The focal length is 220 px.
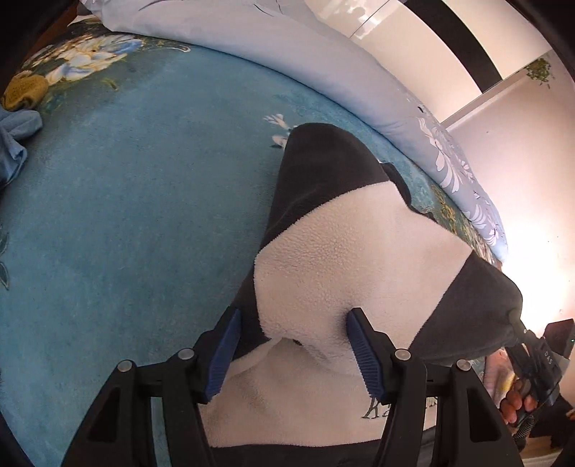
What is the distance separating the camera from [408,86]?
1154mm

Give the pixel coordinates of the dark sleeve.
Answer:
(478, 305)

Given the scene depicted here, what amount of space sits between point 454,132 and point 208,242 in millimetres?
3868

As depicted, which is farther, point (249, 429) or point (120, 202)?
point (120, 202)

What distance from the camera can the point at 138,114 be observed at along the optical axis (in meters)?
0.160

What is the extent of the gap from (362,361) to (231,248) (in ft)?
0.410

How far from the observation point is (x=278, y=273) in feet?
0.404

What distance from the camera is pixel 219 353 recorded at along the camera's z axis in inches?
3.16

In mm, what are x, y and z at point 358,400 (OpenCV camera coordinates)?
(55, 119, 144)

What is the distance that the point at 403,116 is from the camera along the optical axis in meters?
0.386

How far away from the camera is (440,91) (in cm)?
108.7

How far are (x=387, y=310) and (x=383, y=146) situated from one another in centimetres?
37.1

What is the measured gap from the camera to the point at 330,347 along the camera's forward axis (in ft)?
0.405

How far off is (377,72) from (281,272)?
0.793 meters

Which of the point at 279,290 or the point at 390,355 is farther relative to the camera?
the point at 279,290

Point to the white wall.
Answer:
(521, 151)

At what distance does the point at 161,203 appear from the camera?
15.1 cm

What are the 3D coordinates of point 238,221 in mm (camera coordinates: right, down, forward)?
(-44, -26, 180)

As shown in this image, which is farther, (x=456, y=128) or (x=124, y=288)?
(x=456, y=128)

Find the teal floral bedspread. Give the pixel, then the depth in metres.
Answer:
(126, 216), 0.134 metres
